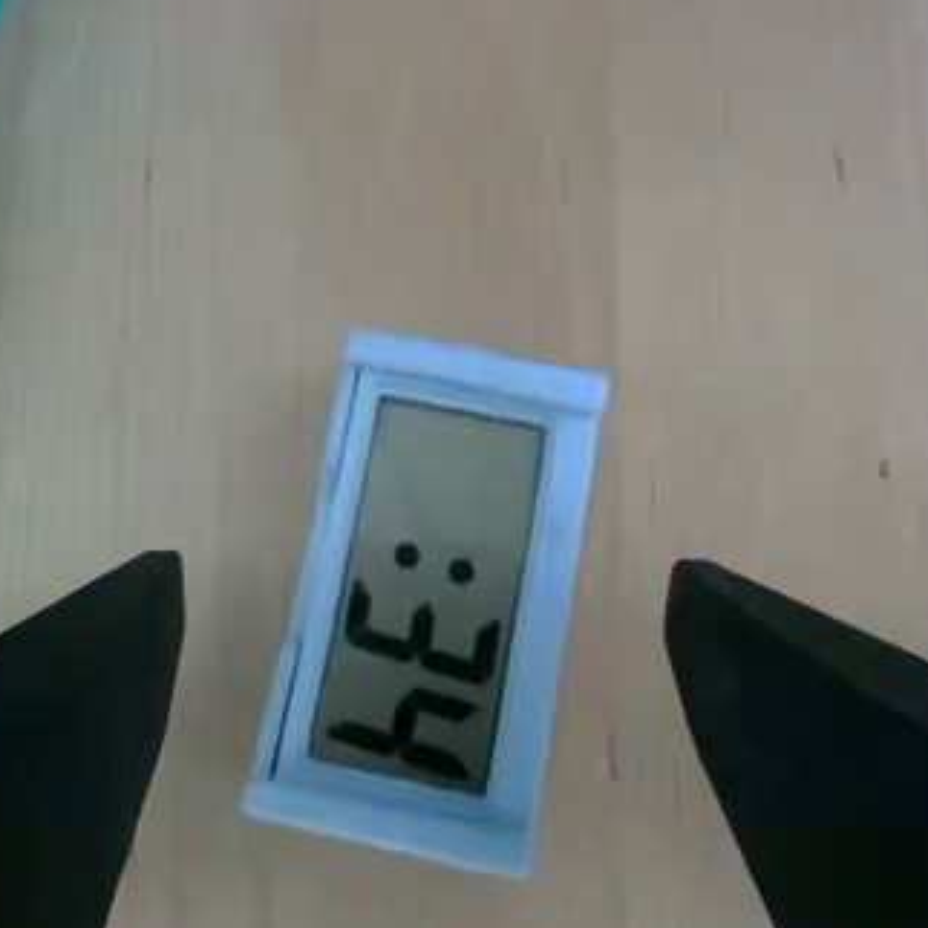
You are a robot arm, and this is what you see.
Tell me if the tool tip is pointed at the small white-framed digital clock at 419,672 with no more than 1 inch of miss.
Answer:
Yes.
